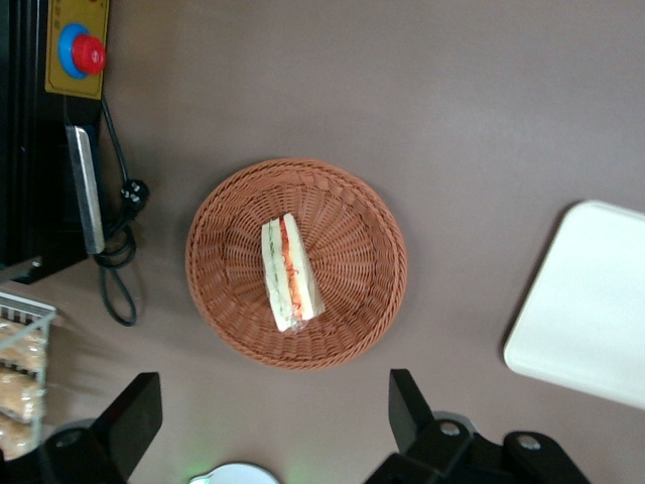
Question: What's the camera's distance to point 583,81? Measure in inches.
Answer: ~18.8 inches

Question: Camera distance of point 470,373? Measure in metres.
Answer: ~0.596 metres

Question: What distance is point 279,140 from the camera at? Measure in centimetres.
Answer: ~52.7 centimetres

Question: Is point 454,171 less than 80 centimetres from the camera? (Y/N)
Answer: Y

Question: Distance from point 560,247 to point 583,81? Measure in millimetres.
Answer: ~212 millimetres

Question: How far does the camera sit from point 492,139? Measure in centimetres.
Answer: ~50.4 centimetres

